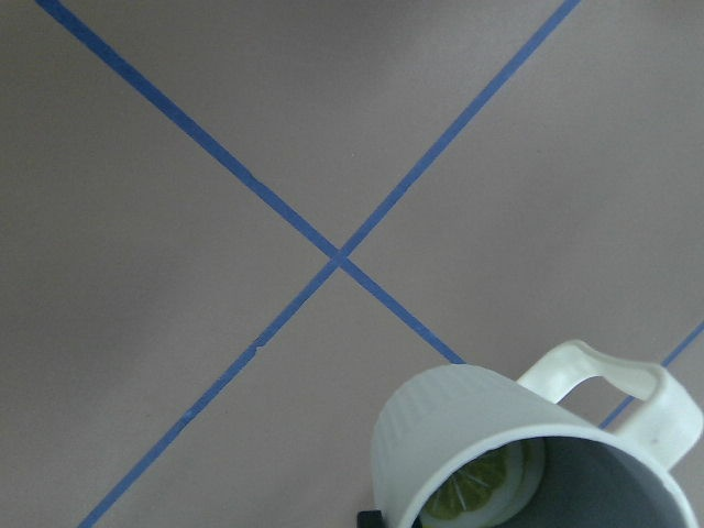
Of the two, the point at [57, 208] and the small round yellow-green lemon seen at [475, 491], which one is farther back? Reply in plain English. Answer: Out of the point at [57, 208] and the small round yellow-green lemon seen at [475, 491], the one further from the camera is the point at [57, 208].
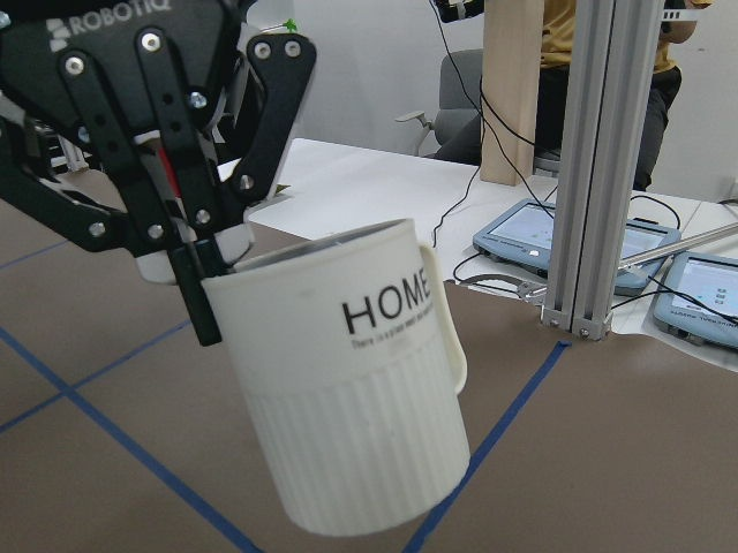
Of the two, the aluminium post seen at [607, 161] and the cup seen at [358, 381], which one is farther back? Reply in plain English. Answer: Out of the aluminium post seen at [607, 161] and the cup seen at [358, 381], the one further from the camera is the aluminium post.
